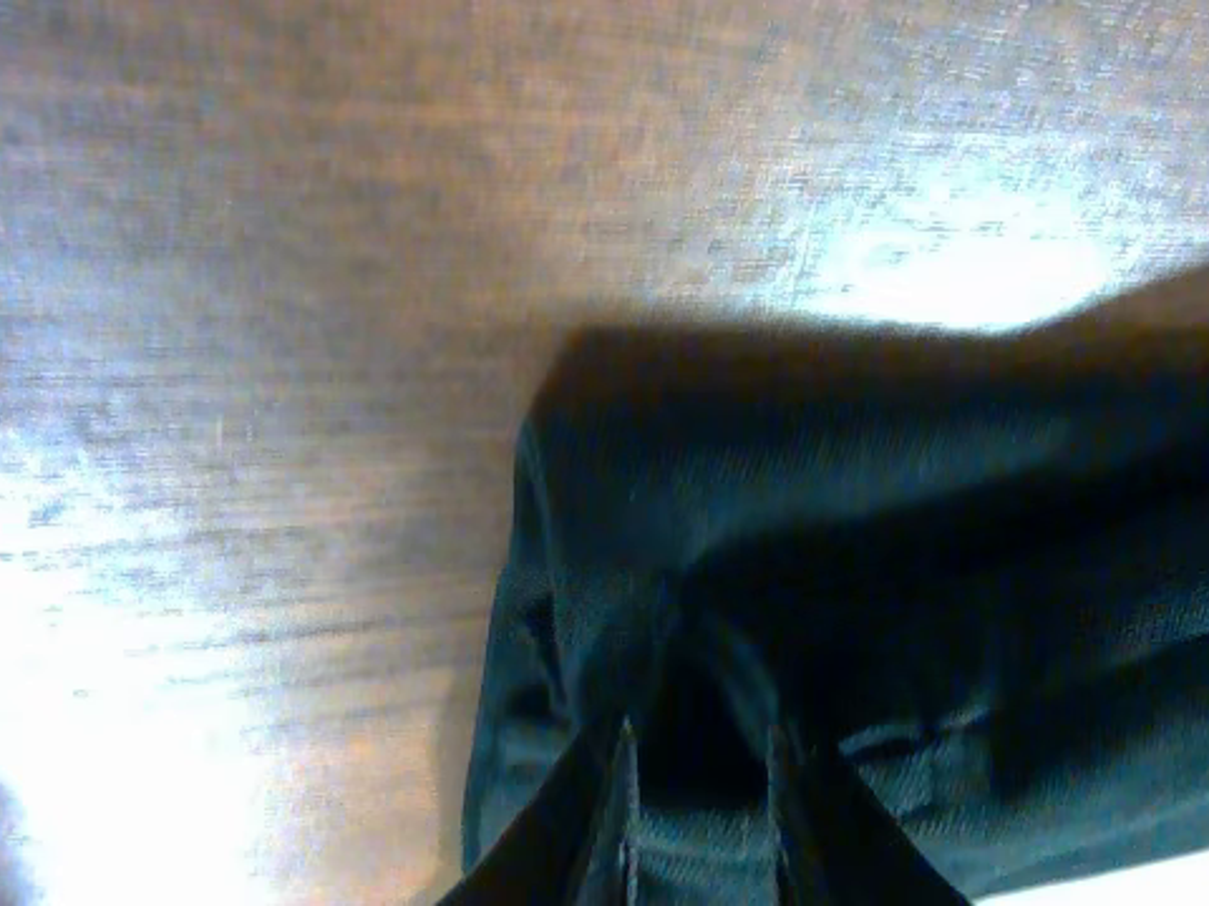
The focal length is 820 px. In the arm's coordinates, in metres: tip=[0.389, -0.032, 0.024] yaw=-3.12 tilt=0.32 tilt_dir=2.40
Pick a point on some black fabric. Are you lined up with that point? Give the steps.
Black fabric: pixel (1119, 600)
Spot straight below the gripper: (661, 576)
Error right in the image ≈ 0.078 m
Error up in the image ≈ -0.020 m
Image right, in the arm's axes = (cos(yaw), sin(yaw)) = (cos(-3.12), sin(-3.12)) = (-1.000, -0.022)
Image up, in the arm's axes = (-sin(yaw), cos(yaw)) = (0.022, -1.000)
Move = error right × image right + error up × image up = 0.078 × (-1.000, -0.022) + (-0.020) × (0.022, -1.000) = (-0.078, 0.018) m
Goal = tip + move = (0.389, -0.032) + (-0.078, 0.018) = (0.311, -0.014) m
Length of the move = √((-0.078)² + 0.018²) = 0.080 m
Lined up (within 0.02 m)? 0.080 ≥ 0.02, so no
